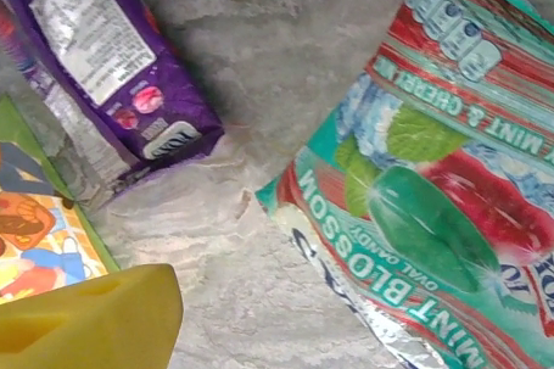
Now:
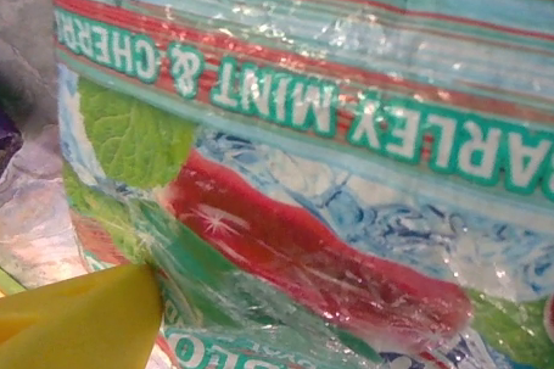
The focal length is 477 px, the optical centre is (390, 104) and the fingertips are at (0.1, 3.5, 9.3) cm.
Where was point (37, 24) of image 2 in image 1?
[264, 63]
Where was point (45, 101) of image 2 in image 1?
[238, 110]
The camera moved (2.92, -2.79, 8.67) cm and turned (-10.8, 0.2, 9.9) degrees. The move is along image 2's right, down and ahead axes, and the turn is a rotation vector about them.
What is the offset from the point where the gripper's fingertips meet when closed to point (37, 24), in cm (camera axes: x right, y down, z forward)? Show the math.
In image 1: (264, 63)
Lens distortion: small
Corrected for the turn = (264, 63) rotated by (10.8, -0.2, -9.9) degrees = (245, -6)
Parallax in x = 245 - 37 = 208 px
Pixels from centre = 245 - 390 = -145 px
Depth = (focal length * move right - pixels from centre * move ahead) / parallax = (477 * 2.92 - (-145) * 8.67) / 208 = (1392.84 - (-1257.15)) / 208 = 2649.99 / 208 = 12.7 cm
Right of the camera = (x - centre x) * depth / focal length = (37 - 390) * 12.7 / 477 = -9.4 cm
Down from the camera = (y - centre y) * depth / focal length = (24 - 104) * 12.7 / 477 = -2.1 cm
From the fingertips = (right, down, depth) - fingertips = (-9.4, -2.1, 12.7) - (0.1, 3.5, 9.3) = (-9.5, -5.6, 3.4) cm
Would the fingertips close on that exact spot? no
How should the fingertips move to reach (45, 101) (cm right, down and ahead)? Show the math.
In image 1: (238, 110)
Lens distortion: small
Corrected for the turn = (238, 110) rotated by (10.8, -0.2, -9.9) degrees = (230, 46)
Parallax in x = 230 - 45 = 185 px
Pixels from centre = 230 - 390 = -160 px
Depth = (focal length * move right - pixels from centre * move ahead) / parallax = (477 * 2.92 - (-160) * 8.67) / 185 = (1392.84 - (-1387.2)) / 185 = 2780.04 / 185 = 15.0 cm
Right of the camera: about -11.0 cm
Down from the camera: about -0.1 cm
From the fingertips = (right, down, depth) - fingertips = (-11.0, -0.1, 15.0) - (0.1, 3.5, 9.3) = (-11.1, -3.6, 5.7) cm
Would the fingertips close on that exact spot? no
